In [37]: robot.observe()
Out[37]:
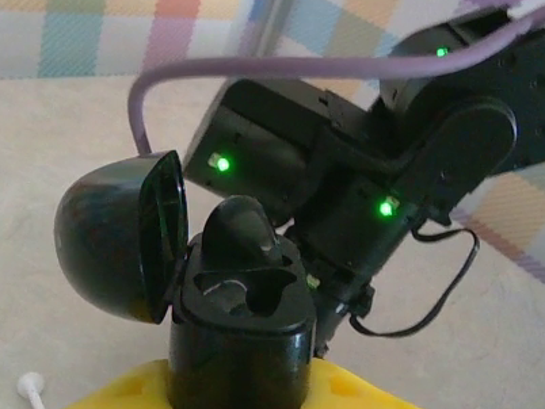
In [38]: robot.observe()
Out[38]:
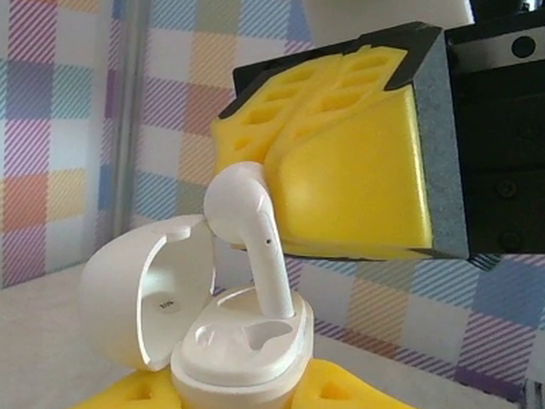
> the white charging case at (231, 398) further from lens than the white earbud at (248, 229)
No.
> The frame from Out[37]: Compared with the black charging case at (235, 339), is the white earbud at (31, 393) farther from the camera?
Yes.
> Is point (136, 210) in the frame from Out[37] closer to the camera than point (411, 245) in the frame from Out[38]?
Yes.
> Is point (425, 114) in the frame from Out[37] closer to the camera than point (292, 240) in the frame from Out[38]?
No.
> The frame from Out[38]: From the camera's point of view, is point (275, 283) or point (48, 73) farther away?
Point (48, 73).
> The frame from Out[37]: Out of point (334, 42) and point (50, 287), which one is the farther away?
Point (334, 42).
